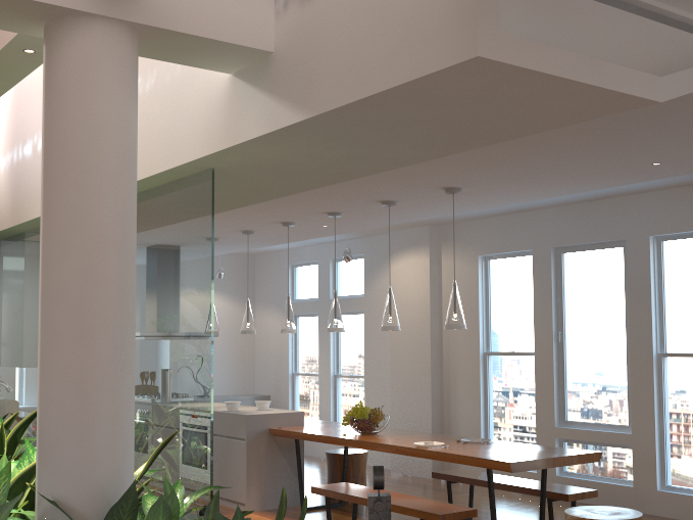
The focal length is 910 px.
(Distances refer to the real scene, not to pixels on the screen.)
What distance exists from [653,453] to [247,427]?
3439mm

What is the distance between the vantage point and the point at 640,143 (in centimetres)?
496

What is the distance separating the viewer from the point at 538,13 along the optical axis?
2.98 m

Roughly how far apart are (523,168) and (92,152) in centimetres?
322

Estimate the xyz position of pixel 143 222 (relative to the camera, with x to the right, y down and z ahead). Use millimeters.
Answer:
(-1086, -202, 4856)

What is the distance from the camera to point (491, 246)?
9171 mm

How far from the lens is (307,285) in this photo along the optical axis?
12.0m

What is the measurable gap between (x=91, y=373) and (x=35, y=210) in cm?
317

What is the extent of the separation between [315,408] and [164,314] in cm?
732

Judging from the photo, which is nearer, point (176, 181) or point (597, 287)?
point (176, 181)

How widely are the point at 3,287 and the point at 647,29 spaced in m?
5.30

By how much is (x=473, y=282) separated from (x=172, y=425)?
540 cm

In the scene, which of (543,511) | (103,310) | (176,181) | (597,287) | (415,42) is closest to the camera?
(415,42)

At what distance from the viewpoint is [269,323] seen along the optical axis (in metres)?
12.6

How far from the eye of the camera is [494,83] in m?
2.89

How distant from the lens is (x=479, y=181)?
610 centimetres

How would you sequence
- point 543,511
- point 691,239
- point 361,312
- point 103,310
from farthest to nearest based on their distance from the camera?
point 361,312
point 691,239
point 543,511
point 103,310

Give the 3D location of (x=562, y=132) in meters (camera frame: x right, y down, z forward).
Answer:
(1.12, -0.66, 4.69)

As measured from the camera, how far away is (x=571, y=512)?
18.1 ft

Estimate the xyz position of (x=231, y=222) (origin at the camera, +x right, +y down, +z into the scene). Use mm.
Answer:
(-1027, -335, 8076)

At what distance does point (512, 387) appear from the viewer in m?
8.93

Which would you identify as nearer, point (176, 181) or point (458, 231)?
point (176, 181)

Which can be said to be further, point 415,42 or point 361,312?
point 361,312
